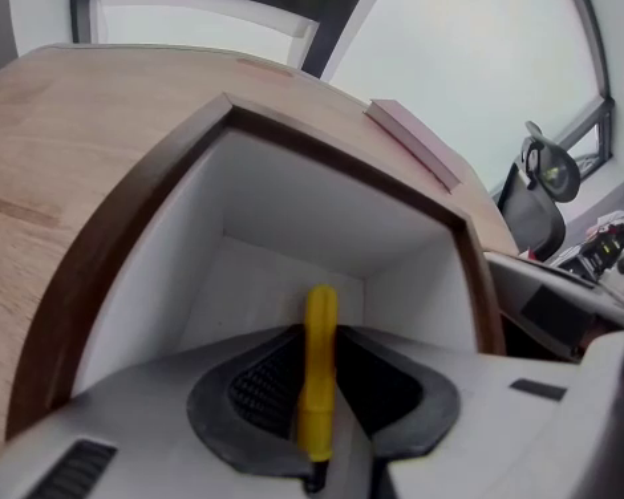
Question: Quick one: how much further out is the spot at (x=487, y=198) than the spot at (x=416, y=214) in inches? Roughly is fine. Answer in a sentence.
Answer: The camera's distance to the spot at (x=487, y=198) is greater than its distance to the spot at (x=416, y=214) by 15 inches.

Question: what depth is the open container at (x=332, y=203) at
Report lengths in inches. Roughly is fine. Answer in a sentence.
Answer: The open container at (x=332, y=203) is at a depth of 3 inches.

Question: Is the yellow screwdriver at (x=320, y=388) at a shallower depth than the spot at (x=255, y=149)?
Answer: nope

Question: Which one is deeper in the image, the spot at (x=238, y=166) or the spot at (x=473, y=96)? Answer in a sentence.
Answer: Comparing how far the spot at (x=473, y=96) and the spot at (x=238, y=166) are from the camera, the farther is the spot at (x=473, y=96).

